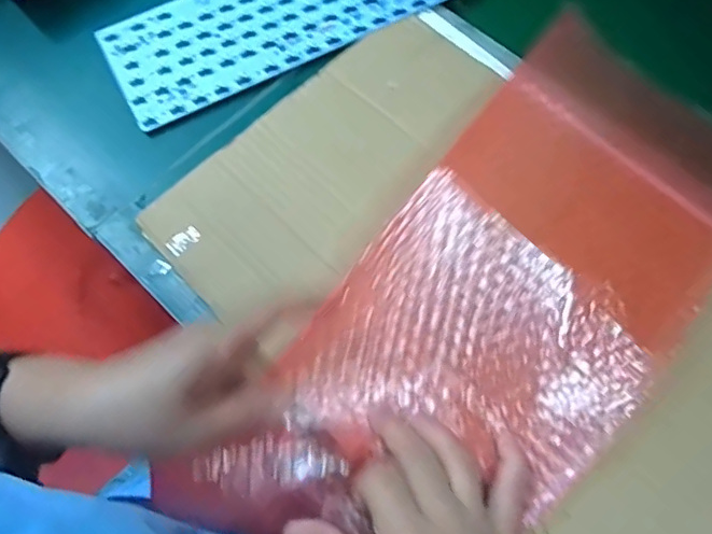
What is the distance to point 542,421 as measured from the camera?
368 mm

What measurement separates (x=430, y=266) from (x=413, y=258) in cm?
1.2

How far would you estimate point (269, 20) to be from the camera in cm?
50.6

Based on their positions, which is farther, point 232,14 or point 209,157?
point 232,14

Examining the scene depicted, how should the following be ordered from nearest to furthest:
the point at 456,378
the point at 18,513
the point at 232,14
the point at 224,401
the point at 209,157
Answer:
the point at 18,513 < the point at 224,401 < the point at 456,378 < the point at 209,157 < the point at 232,14

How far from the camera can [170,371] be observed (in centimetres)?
33.4

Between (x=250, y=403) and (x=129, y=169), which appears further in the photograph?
(x=129, y=169)

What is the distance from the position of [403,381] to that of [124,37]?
0.369m

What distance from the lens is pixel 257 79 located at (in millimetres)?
480

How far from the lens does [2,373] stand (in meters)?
0.335

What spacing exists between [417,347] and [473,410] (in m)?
0.052

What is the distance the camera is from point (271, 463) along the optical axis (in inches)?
13.77

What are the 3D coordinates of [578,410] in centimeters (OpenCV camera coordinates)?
(13.5, 8.7, 36.5)

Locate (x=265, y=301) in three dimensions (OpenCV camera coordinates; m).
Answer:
(-0.053, 0.021, 0.354)

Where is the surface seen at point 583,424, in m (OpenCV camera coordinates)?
(0.137, 0.095, 0.362)

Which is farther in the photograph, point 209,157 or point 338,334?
point 209,157

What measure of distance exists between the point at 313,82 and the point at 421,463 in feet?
0.995

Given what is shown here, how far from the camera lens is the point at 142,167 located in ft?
1.498

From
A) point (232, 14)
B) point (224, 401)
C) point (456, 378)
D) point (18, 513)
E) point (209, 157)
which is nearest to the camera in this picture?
point (18, 513)

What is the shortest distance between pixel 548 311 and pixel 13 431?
1.024 ft

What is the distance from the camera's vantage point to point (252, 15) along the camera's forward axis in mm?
508

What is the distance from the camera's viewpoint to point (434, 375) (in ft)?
1.228

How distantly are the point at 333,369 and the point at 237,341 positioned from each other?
0.062m
